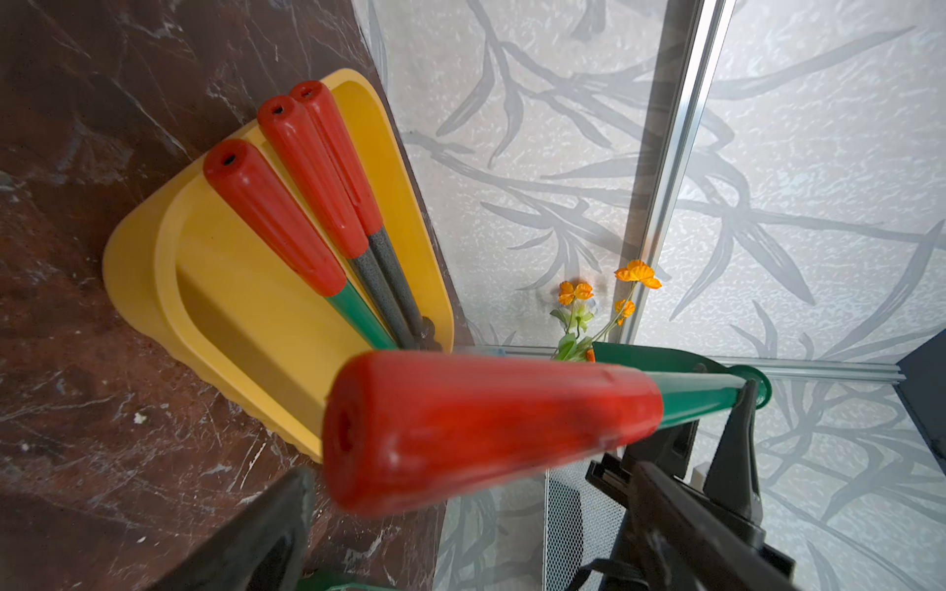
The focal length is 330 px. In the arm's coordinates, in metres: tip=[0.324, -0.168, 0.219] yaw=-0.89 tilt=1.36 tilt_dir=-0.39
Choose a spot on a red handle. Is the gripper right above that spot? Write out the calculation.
Red handle: at (287, 126)
Going straight down, the gripper lands at: (13, 421)
Gap right in the picture: about 0.050 m
Gap up in the picture: about 0.135 m
Picture right, in the arm's axes = (cos(yaw), sin(yaw)) = (cos(-0.89), sin(-0.89)) = (0.629, -0.777)
Picture up, in the arm's axes = (-sin(yaw), cos(yaw)) = (0.777, 0.629)
Move = gap right * picture right + gap up * picture up = 0.050 * (0.629, -0.777) + 0.135 * (0.777, 0.629) = (0.136, 0.046) m
New position = tip + move = (0.324, -0.168) + (0.136, 0.046) = (0.460, -0.122) m
Length of the move = sqrt(0.136^2 + 0.046^2) = 0.144 m
Lined up (within 0.02 m)? 0.144 >= 0.02, so no
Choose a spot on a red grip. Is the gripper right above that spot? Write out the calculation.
Red grip: at (238, 171)
Going straight down, the gripper lands at: (13, 421)
Gap right in the picture: about 0.021 m
Gap up in the picture: about 0.102 m
Picture right, in the arm's axes = (cos(yaw), sin(yaw)) = (cos(-0.89), sin(-0.89)) = (0.629, -0.777)
Picture up, in the arm's axes = (-sin(yaw), cos(yaw)) = (0.777, 0.629)
Move = gap right * picture right + gap up * picture up = 0.021 * (0.629, -0.777) + 0.102 * (0.777, 0.629) = (0.092, 0.048) m
New position = tip + move = (0.324, -0.168) + (0.092, 0.048) = (0.416, -0.120) m
Length of the move = sqrt(0.092^2 + 0.048^2) = 0.104 m
Lined up (within 0.02 m)? 0.104 >= 0.02, so no
